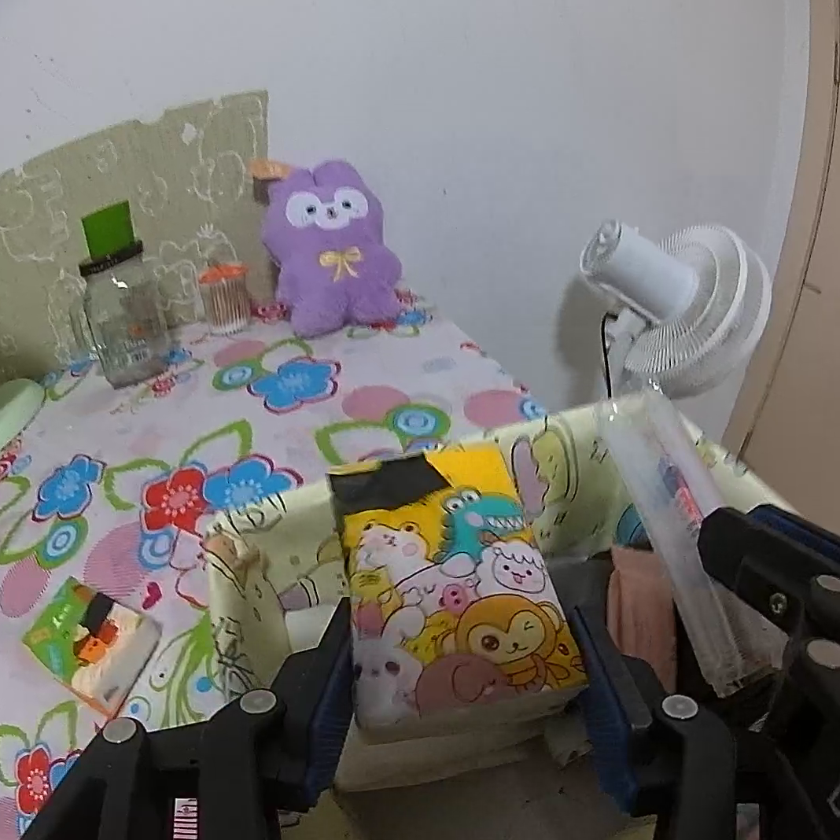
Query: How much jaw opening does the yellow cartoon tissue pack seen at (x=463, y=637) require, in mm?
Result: 46 mm
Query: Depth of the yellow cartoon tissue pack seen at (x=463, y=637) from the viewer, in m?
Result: 0.099 m
